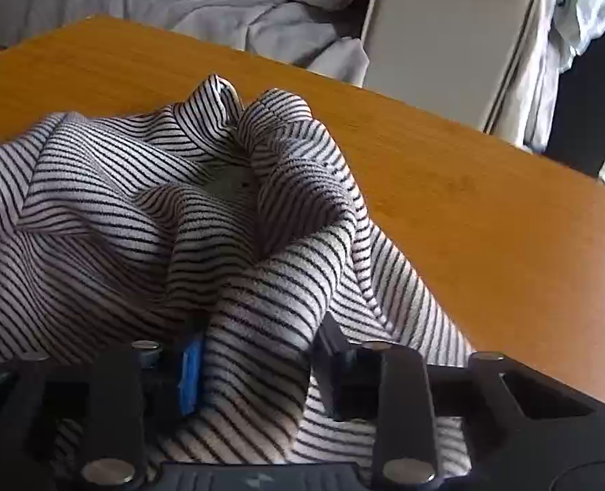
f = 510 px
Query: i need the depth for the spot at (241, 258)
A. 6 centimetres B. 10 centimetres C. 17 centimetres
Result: C
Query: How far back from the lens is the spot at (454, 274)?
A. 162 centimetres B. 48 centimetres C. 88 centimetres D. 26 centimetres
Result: D
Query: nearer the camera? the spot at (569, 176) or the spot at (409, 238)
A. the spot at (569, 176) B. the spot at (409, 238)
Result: B
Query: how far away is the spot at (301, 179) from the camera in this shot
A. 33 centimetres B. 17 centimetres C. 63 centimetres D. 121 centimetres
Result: B
